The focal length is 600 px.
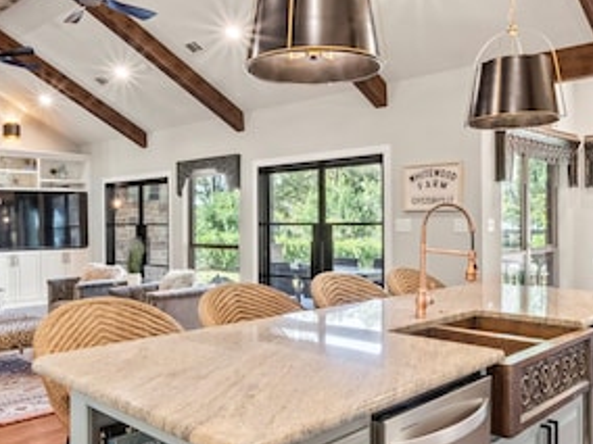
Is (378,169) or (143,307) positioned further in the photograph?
(378,169)

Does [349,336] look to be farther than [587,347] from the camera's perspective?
No

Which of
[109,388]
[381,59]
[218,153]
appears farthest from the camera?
[218,153]

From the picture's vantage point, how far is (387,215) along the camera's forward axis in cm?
644

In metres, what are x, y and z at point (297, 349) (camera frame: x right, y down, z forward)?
(0.00, 0.40, 1.91)

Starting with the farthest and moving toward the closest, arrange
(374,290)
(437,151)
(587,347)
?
1. (437,151)
2. (374,290)
3. (587,347)

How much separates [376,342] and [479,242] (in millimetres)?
3986

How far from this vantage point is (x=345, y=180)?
6.98 meters

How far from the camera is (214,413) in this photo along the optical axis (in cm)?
127

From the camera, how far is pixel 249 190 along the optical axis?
25.5 ft

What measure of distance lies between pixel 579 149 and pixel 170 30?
494 centimetres

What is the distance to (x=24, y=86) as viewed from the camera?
28.7 feet

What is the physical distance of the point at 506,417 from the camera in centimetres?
189

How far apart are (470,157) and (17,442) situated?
4.46 m

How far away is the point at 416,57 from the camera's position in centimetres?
592

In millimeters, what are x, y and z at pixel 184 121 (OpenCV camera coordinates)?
(-1621, -1438, 8540)

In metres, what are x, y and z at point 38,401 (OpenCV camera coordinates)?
(-1.82, 1.26, 4.12)

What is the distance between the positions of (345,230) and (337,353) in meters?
5.17

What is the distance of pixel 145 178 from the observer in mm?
9268

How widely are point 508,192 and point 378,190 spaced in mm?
1317

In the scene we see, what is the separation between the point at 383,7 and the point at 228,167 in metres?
3.28

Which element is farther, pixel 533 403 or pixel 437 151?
pixel 437 151

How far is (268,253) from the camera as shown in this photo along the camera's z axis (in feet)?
25.6
